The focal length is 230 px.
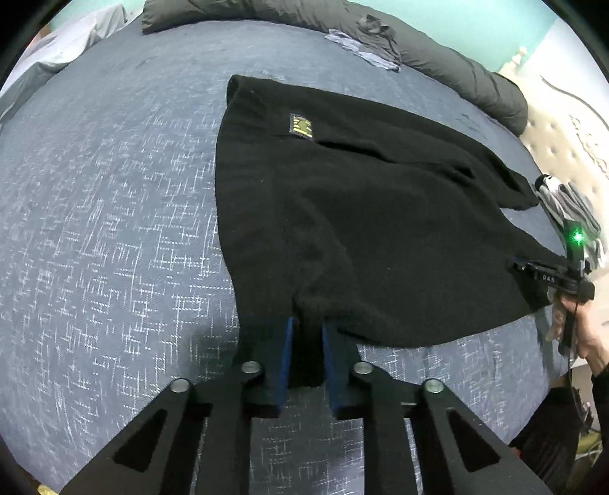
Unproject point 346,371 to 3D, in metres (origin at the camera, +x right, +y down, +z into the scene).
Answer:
(0.015, 0.042, 0.080)

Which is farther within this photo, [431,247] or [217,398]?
[431,247]

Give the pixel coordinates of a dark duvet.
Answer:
[456,72]

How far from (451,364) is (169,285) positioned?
0.23 metres

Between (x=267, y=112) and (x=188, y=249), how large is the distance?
0.16 metres

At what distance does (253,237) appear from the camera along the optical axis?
0.509 feet

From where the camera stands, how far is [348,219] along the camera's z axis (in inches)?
7.10

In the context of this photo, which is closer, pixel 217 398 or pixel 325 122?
pixel 217 398

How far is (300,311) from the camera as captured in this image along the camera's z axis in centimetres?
13.9

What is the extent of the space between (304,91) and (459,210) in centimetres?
22.9

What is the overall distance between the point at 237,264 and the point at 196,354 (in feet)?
0.21

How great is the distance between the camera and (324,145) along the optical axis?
214mm

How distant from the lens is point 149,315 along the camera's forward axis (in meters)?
0.12

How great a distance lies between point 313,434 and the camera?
4.68 inches

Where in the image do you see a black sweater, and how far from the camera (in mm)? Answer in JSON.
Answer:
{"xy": [362, 213], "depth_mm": 185}

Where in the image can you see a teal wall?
(475, 23)

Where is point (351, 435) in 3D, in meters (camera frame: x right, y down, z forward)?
(0.031, 0.120, 0.125)

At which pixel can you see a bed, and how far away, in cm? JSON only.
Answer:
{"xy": [113, 190], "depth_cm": 14.2}

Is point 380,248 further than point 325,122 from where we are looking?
No

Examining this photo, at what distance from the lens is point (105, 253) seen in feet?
0.40

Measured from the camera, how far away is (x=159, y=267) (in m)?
0.14
